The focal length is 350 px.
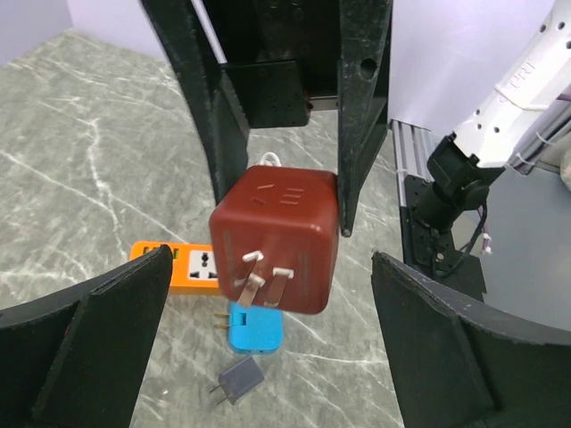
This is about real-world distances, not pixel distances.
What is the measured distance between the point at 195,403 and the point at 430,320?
30.3 cm

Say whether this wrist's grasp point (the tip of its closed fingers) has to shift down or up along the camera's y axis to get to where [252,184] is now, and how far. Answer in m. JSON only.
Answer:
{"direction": "up", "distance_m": 0.034}

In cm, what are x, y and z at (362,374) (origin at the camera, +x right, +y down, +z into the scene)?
(8.6, 17.3, 38.1)

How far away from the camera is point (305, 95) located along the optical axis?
0.203 m

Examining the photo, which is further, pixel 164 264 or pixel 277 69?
pixel 277 69

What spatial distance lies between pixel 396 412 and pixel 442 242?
268mm

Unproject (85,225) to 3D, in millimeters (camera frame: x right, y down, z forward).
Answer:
(-241, 11, 420)

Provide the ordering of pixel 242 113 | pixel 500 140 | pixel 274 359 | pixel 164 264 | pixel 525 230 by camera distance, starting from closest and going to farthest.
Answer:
pixel 164 264, pixel 242 113, pixel 274 359, pixel 500 140, pixel 525 230

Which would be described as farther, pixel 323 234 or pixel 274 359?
pixel 274 359

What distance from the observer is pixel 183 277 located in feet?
1.221

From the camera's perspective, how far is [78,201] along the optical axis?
1.439 feet

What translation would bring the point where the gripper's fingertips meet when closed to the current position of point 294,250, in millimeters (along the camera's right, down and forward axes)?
(11, -3, 4)

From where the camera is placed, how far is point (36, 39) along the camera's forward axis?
638mm

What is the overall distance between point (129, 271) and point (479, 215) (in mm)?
616

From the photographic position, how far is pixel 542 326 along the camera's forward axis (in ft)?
0.250

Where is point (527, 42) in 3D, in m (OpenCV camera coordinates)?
(0.436, -0.312, 0.619)

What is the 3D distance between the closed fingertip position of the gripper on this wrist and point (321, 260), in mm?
23

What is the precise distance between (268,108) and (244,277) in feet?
0.341

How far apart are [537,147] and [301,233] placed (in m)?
0.781

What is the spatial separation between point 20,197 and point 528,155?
2.950 ft

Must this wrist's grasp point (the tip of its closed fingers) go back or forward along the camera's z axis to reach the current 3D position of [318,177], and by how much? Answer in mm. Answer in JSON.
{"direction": "forward", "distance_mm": 30}

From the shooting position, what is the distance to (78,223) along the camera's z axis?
0.420m

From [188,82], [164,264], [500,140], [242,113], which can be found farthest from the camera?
[500,140]

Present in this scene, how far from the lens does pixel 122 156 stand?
1.669ft

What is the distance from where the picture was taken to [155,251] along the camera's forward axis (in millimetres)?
137

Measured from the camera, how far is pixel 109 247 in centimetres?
40.8

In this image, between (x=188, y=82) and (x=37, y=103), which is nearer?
(x=188, y=82)
